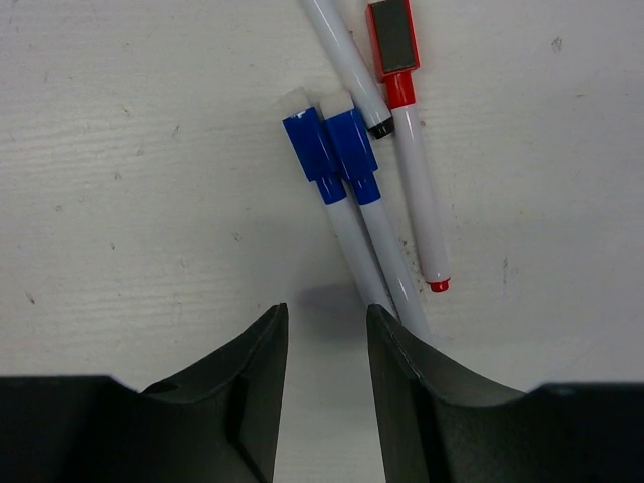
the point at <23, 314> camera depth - 0.162 metres
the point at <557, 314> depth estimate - 0.166 metres
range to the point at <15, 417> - 0.032 metres
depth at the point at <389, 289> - 0.157 metres
